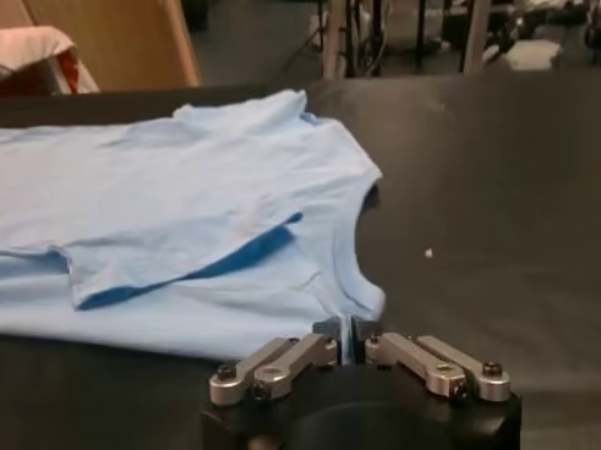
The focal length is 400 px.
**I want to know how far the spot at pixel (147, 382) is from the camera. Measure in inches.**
Maybe 9.2 inches.

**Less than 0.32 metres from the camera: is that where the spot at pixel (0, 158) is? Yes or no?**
No

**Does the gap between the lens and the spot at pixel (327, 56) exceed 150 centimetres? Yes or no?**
Yes

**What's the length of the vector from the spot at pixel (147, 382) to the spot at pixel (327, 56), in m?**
Somewhere around 2.666 metres.

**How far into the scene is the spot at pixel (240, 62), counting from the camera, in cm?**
Its depth is about 355.7 centimetres.

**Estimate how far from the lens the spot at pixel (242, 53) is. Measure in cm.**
I'd say 378.1 centimetres.

